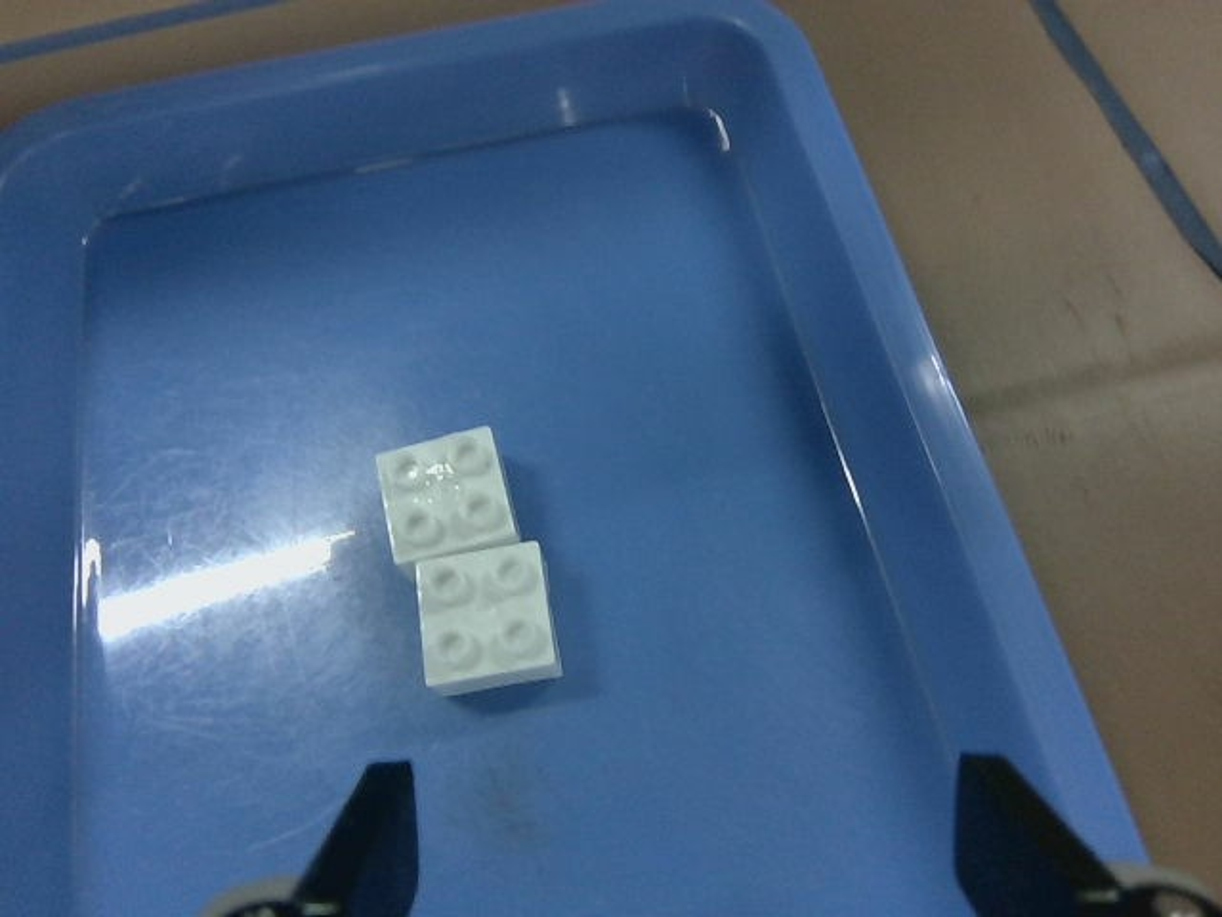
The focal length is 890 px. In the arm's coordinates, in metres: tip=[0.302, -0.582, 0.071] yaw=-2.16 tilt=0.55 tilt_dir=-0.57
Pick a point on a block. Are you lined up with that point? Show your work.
Block: at (485, 610)
Going straight down, the gripper lands at: (668, 803)
Gap right in the image ~ -0.044 m
Gap up in the image ~ 0.045 m
Image right, in the arm's axes = (cos(yaw), sin(yaw)) = (cos(-2.16), sin(-2.16)) = (-0.556, -0.831)
Image up, in the arm's axes = (-sin(yaw), cos(yaw)) = (0.831, -0.556)
Move = gap right * image right + gap up * image up = -0.044 * (-0.556, -0.831) + 0.045 * (0.831, -0.556) = (0.062, 0.012) m
Target = tip + move = (0.302, -0.582) + (0.062, 0.012) = (0.364, -0.570) m
Distance to move = sqrt(0.062**2 + 0.012**2) = 0.063 m
Lined up (within 0.02 m)? 0.063 >= 0.02, so no
